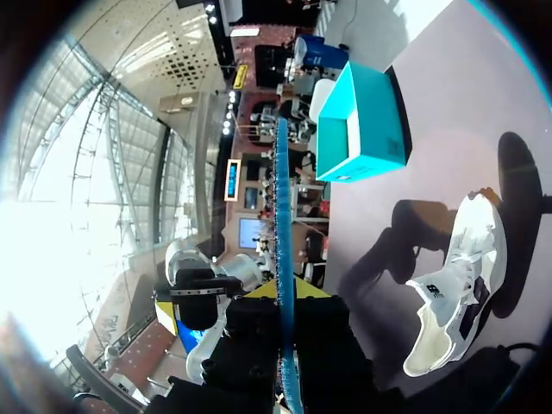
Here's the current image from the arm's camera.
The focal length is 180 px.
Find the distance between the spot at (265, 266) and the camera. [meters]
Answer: around 2.935 m
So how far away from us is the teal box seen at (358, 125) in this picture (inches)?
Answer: around 13.9 in
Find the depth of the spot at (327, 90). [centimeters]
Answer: around 114.5 cm
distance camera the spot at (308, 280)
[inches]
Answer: around 122.3 in
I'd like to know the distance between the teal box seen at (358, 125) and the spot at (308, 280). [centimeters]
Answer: around 310.9 cm
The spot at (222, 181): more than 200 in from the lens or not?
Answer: yep
